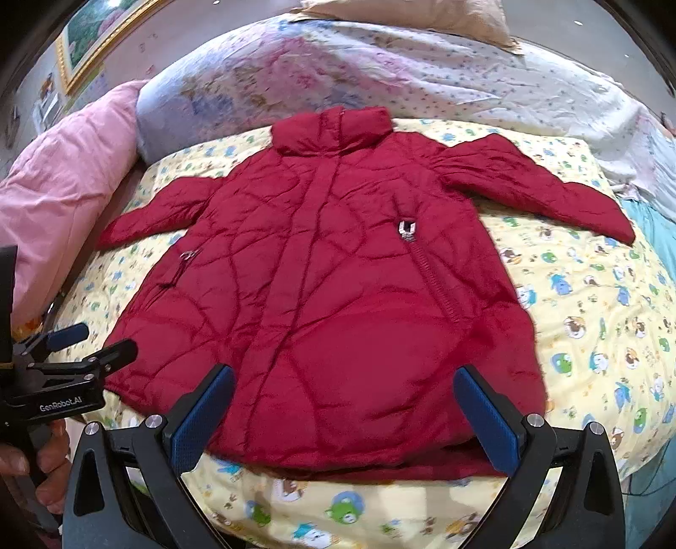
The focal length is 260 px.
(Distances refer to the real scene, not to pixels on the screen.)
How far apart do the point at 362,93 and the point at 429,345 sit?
58.5 centimetres

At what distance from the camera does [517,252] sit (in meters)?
0.271

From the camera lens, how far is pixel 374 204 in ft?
1.113

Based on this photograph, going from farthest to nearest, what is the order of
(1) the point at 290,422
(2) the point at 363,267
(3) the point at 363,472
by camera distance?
(2) the point at 363,267 → (1) the point at 290,422 → (3) the point at 363,472

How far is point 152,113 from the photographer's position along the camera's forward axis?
49.5 centimetres

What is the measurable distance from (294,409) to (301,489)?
64mm

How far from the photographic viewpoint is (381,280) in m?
0.251

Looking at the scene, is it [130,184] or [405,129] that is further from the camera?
[130,184]

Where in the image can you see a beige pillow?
(405, 16)

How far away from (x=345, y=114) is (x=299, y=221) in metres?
0.303

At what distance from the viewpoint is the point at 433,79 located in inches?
17.27

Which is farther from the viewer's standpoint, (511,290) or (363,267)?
(363,267)

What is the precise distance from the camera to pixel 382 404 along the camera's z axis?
0.156 meters

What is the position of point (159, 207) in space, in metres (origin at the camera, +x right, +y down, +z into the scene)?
(-0.369, -0.163, 0.417)

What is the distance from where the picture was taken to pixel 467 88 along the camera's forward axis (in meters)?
0.439

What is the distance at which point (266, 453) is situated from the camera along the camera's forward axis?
15.7 centimetres

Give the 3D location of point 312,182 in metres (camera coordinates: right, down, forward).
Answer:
(-0.047, -0.165, 0.387)

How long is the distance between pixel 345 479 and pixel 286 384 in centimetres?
8.9
